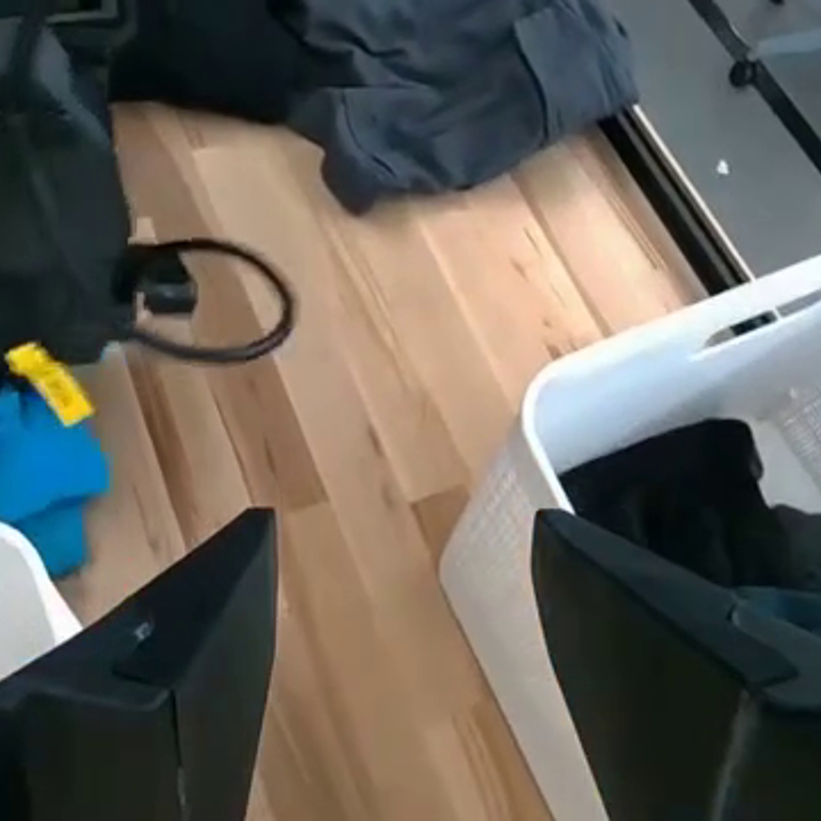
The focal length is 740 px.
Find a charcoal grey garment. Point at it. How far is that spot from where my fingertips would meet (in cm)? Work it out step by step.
Where the fingertips would meet: pixel (418, 538), depth ≈ 10.9 cm
Charcoal grey garment: pixel (457, 80), depth ≈ 53.7 cm
Ahead = object depth - fingertip depth = 53.7 - 10.9 = 42.8 cm
Right of the fingertips ≈ 7.0 cm
Down from the fingertips ≈ -26.0 cm
Total distance = √(ahead² + right² + down²) = √(42.8² + 7.0² + (-26.0)²) = 50.6 cm
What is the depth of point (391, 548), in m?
0.442
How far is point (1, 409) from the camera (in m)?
0.408
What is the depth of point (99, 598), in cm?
41.0
